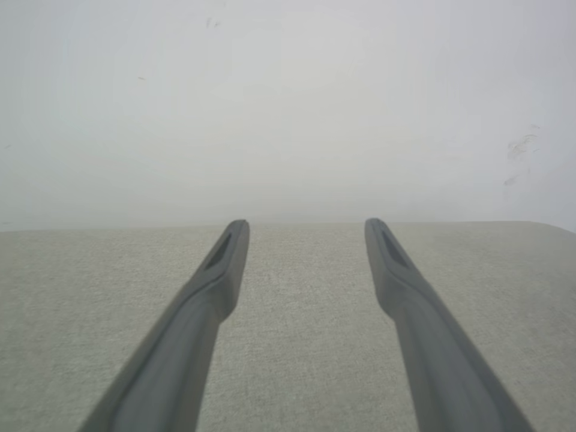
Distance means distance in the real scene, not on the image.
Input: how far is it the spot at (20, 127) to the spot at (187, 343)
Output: 23.2 inches
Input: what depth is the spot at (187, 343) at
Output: 2.7 inches
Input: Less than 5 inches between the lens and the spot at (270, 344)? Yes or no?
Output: no
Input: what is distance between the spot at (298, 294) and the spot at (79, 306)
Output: 7.3 inches
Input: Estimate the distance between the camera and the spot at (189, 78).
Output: 18.9 inches
